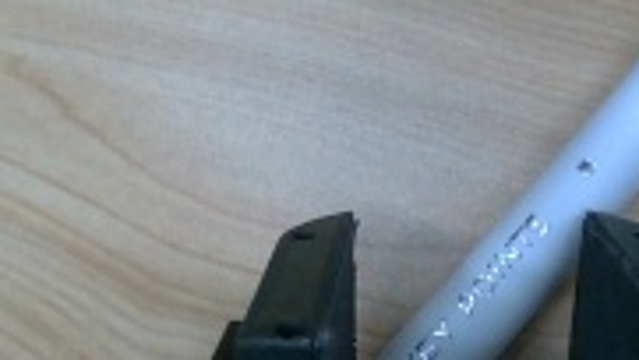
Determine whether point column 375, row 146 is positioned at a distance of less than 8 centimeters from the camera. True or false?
false

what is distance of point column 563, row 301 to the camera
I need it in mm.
109

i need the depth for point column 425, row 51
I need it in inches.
5.1

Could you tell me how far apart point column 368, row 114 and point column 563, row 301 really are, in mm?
44

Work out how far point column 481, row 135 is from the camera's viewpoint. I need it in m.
0.122

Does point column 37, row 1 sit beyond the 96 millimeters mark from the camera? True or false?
true

